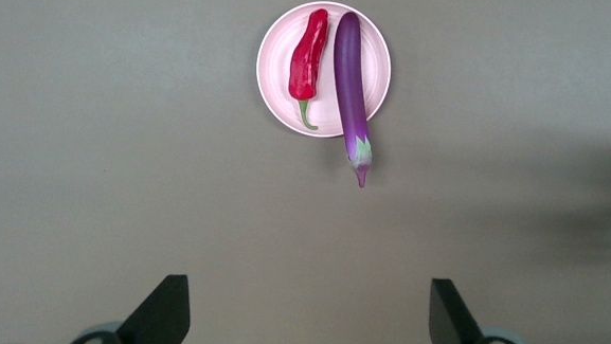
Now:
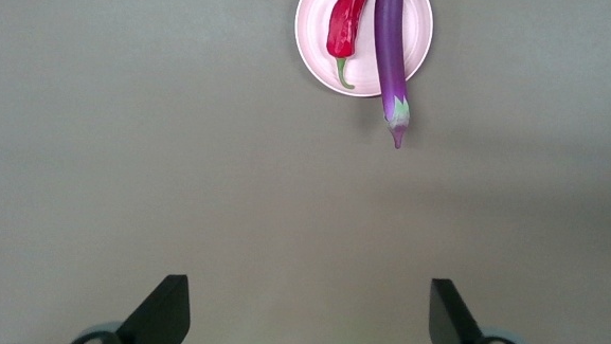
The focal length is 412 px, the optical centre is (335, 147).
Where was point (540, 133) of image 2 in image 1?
[501, 166]
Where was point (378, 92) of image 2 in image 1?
[341, 132]
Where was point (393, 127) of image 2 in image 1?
[356, 166]
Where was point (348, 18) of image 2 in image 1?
[308, 62]
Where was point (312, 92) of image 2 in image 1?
[277, 134]
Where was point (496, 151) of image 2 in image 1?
[459, 185]
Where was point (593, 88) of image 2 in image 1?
[547, 120]
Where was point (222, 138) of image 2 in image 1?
[188, 182]
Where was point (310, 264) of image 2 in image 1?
[281, 307]
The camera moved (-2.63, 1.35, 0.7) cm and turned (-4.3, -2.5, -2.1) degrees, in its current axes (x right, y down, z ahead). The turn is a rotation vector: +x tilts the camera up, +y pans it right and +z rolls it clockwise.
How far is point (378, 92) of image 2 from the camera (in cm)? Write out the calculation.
Same point in image 1: (341, 132)
Lens distortion: small
Without the rotation = (341, 132) rotated by (4.3, 2.5, 2.1) degrees = (360, 101)
Shift in x = 360 - 378 = -18 px
Pixels from centre = 360 - 335 = 25 px
Depth = (focal length * move right - pixels from centre * move ahead) / shift = (412 * (-2.63) - 25 * 0.7) / (-18) = (-1083.56 - 17.5) / (-18) = -1101.06 / (-18) = 61.2 cm
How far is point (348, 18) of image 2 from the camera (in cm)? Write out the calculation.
Same point in image 1: (308, 62)
Lens distortion: small
Without the rotation = (308, 62) rotated by (4.3, 2.5, 2.1) degrees = (329, 29)
Shift in x = 329 - 348 = -19 px
Pixels from centre = 329 - 335 = -6 px
Depth = (focal length * move right - pixels from centre * move ahead) / shift = (412 * (-2.63) - (-6) * 0.7) / (-19) = (-1083.56 - (-4.2)) / (-19) = -1079.36 / (-19) = 56.8 cm
